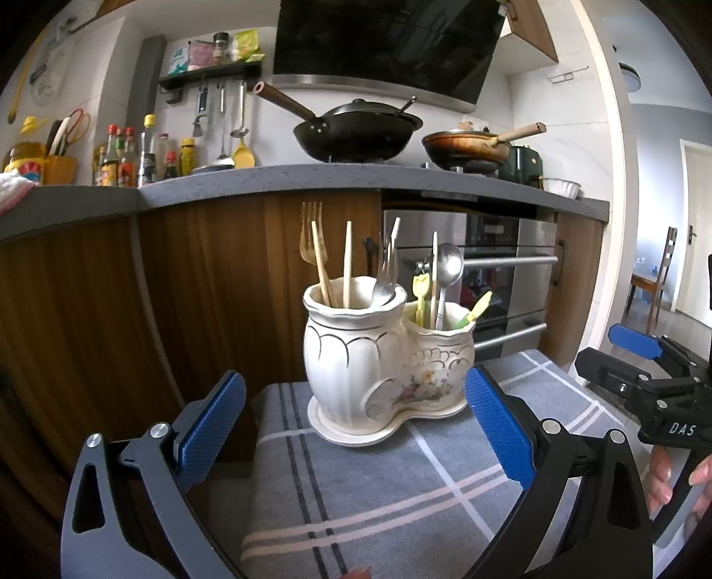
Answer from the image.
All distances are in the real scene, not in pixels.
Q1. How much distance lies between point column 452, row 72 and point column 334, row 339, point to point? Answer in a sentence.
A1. I'd say 122.8 centimetres.

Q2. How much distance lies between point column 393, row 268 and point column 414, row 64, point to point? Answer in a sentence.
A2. I'd say 106.3 centimetres.

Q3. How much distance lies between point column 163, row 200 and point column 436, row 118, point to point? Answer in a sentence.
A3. I'd say 115.2 centimetres.

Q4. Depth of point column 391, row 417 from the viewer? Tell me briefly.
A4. Close to 25.1 centimetres.

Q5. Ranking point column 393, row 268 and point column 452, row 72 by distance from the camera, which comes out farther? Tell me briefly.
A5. Probably point column 452, row 72.

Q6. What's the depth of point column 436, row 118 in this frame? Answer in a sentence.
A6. That's 102.2 centimetres.

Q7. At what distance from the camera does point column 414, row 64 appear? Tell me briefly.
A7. Estimated at 78.6 centimetres.

